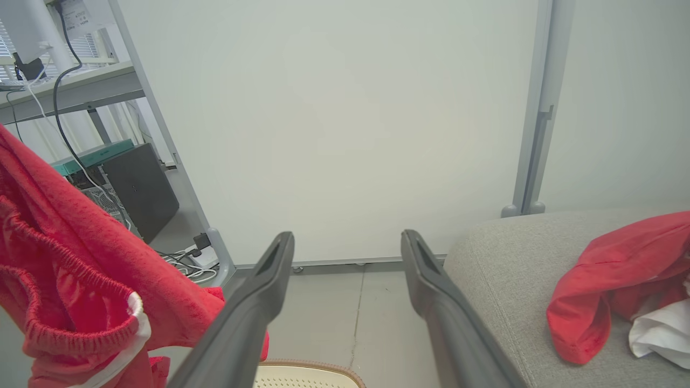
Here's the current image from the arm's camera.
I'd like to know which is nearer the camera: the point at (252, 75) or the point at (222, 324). The point at (222, 324).
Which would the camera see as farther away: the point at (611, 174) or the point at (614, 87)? The farther one is the point at (611, 174).
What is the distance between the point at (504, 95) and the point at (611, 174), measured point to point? Straight line: 381 mm.
